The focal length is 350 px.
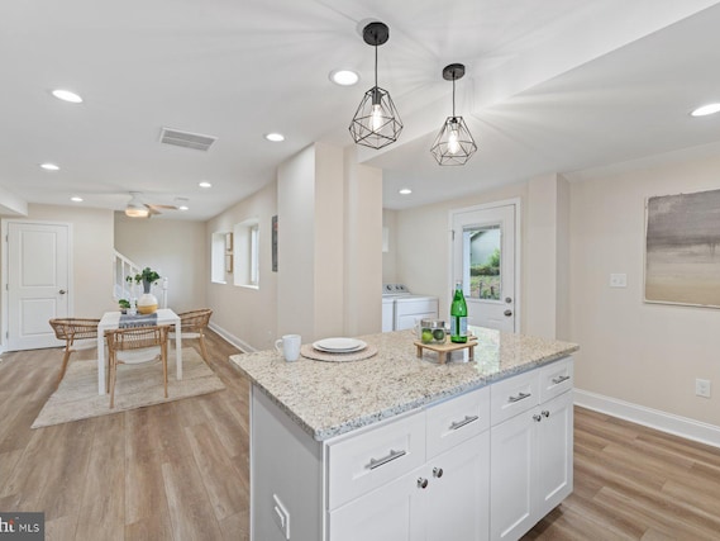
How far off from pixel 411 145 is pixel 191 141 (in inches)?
71.3

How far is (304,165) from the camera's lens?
3.05 meters

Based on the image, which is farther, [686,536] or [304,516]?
[686,536]

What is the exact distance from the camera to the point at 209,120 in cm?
251

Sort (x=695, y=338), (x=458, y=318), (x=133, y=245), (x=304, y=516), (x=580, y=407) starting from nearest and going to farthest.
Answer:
(x=304, y=516)
(x=458, y=318)
(x=695, y=338)
(x=580, y=407)
(x=133, y=245)

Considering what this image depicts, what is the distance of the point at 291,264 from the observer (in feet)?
10.6

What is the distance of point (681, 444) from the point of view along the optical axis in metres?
2.61

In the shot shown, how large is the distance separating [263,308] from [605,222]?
151 inches

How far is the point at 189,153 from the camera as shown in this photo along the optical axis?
10.6ft

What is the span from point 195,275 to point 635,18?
25.8ft

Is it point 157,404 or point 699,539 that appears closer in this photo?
point 699,539

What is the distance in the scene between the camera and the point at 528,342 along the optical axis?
6.48 feet

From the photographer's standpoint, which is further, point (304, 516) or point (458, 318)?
point (458, 318)

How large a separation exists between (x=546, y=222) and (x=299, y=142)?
2.38 meters

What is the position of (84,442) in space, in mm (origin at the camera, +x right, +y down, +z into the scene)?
(-2057, 1284, 2610)

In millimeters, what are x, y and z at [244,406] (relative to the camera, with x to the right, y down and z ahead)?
(-1075, 1266, 3262)

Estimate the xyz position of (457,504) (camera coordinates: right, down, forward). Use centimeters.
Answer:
(37, 89, 132)

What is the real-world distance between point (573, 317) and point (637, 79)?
238 cm

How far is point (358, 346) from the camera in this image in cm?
175

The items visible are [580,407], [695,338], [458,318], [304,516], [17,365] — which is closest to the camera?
[304,516]

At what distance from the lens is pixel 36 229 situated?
5.54m

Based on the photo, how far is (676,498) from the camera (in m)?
1.99

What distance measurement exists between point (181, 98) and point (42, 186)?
144 inches
